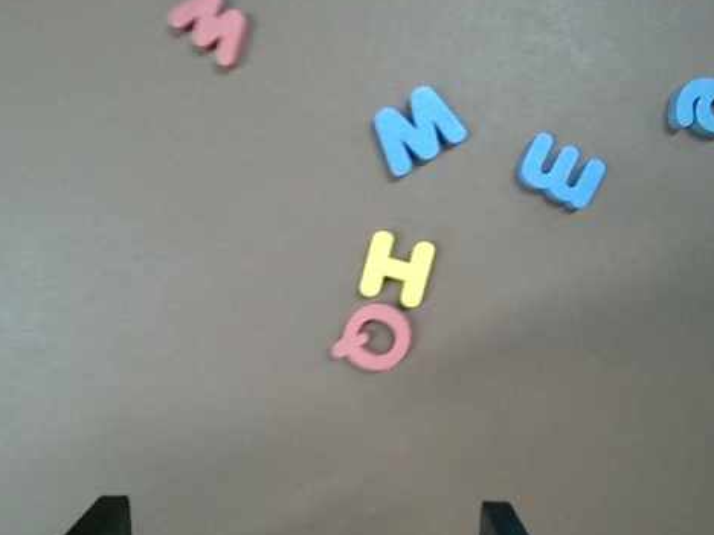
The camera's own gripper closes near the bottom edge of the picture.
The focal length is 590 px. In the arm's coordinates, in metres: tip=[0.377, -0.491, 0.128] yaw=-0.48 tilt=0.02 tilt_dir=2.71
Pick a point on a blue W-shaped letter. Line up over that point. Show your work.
Blue W-shaped letter: at (402, 136)
Where the gripper would land: (327, 407)
Offset right in the image ≈ 0.038 m
Offset up in the image ≈ 0.130 m
Image right, in the arm's axes = (cos(yaw), sin(yaw)) = (cos(-0.48), sin(-0.48)) = (0.887, -0.462)
Image up, in the arm's axes = (-sin(yaw), cos(yaw)) = (0.462, 0.887)
Move = offset right × image right + offset up × image up = 0.038 × (0.887, -0.462) + 0.130 × (0.462, 0.887) = (0.094, 0.098) m
New position = tip + move = (0.377, -0.491) + (0.094, 0.098) = (0.471, -0.393) m
Distance to move = √(0.094² + 0.098²) = 0.136 m
Lined up already (within 0.02 m)? 0.136 ≥ 0.02, so no
